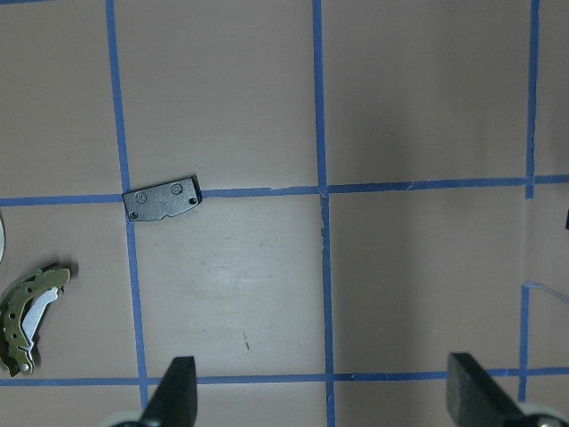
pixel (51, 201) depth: 19.8 inches
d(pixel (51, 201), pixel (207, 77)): 9.6 inches
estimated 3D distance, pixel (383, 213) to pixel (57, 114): 16.0 inches
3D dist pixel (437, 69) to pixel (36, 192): 19.7 inches
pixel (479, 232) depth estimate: 19.4 inches
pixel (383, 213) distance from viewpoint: 19.4 inches
